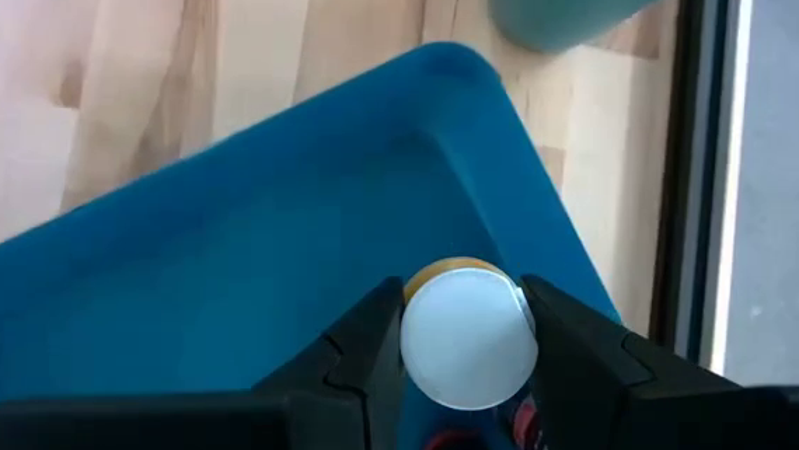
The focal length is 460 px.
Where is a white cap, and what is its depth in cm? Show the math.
Pixel: (466, 338)
Opposite edges: (450, 271), (484, 408)
Span in pixels = sqrt((484 - 450)^2 + (408 - 271)^2) = 141 px
Actual span ≈ 2.6 cm
Depth = focal length * actual span / span in pixels = 460 * 2.6 / 141 = 8.5 cm
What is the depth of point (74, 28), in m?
0.196
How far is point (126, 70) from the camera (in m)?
0.198
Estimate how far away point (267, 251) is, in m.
0.203
